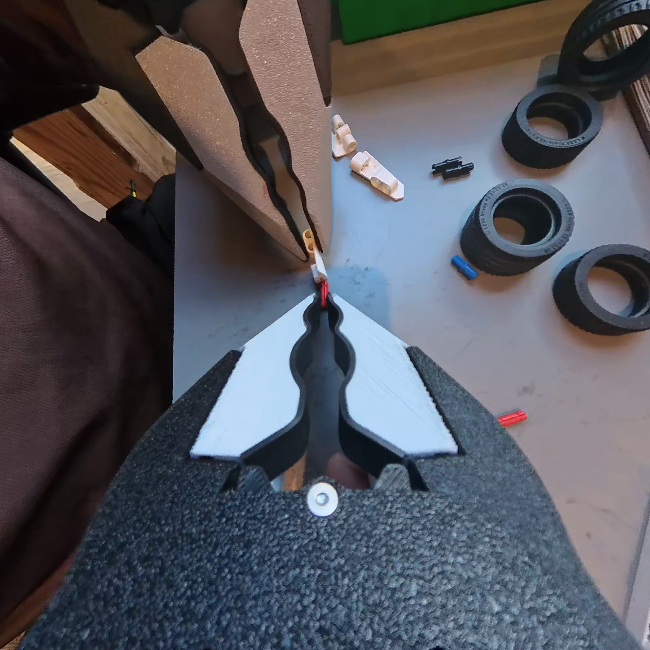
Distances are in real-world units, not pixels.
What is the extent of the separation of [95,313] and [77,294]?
0.015 m

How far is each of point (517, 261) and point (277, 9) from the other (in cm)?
14.1

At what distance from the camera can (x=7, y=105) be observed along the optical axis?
8.81 inches

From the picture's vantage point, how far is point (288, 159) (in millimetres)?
128

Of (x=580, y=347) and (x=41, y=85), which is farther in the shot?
(x=41, y=85)

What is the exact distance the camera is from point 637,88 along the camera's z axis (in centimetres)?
15.2

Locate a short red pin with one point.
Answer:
(323, 290)

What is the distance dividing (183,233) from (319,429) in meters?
0.148

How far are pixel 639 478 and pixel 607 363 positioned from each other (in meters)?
0.050

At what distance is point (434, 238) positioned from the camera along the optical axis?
0.511 ft

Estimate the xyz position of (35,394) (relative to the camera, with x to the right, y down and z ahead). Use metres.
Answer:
(-0.153, 0.037, 0.144)

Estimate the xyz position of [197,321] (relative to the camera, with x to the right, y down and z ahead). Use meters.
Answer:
(-0.076, -0.002, 0.162)

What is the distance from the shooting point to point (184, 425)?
0.070 meters

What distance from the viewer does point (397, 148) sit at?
0.561ft

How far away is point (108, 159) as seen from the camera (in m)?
0.638

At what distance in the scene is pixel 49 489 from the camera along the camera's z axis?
148 millimetres

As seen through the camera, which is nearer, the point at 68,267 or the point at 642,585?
the point at 642,585

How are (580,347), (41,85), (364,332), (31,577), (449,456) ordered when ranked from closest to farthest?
1. (449,456)
2. (364,332)
3. (580,347)
4. (31,577)
5. (41,85)
